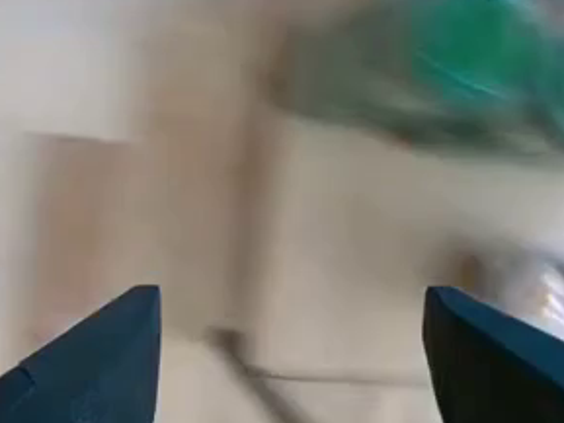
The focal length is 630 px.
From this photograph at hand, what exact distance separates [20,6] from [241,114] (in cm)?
11.7

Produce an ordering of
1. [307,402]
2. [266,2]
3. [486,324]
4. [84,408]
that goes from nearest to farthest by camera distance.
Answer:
[84,408], [486,324], [266,2], [307,402]

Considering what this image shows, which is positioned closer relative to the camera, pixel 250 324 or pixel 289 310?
pixel 289 310

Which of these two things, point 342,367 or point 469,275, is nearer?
point 469,275

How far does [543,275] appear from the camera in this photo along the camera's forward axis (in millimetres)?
343

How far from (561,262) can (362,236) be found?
11.8cm

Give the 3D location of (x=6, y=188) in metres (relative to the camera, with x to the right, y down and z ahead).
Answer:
(-0.130, -0.011, 0.289)

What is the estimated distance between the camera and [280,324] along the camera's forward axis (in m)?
0.294

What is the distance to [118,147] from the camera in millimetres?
305

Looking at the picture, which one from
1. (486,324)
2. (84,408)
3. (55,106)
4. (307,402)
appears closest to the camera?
(84,408)

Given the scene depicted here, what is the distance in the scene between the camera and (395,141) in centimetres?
30.7

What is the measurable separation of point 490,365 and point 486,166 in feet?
0.837

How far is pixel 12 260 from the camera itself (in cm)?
29.3

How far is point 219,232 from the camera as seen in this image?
327 mm

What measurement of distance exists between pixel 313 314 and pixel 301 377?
66 millimetres

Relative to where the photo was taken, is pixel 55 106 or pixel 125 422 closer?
pixel 125 422

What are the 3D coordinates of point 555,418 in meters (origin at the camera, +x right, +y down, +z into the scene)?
(0.030, 0.023, 0.072)

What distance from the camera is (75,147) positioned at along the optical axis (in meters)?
0.298

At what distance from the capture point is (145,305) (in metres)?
0.096

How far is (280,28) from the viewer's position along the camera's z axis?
1.078 feet

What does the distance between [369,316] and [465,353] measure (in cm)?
22.1

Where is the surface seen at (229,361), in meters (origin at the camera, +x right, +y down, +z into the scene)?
(-0.028, 0.079, 0.335)

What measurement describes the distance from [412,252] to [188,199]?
11.4cm
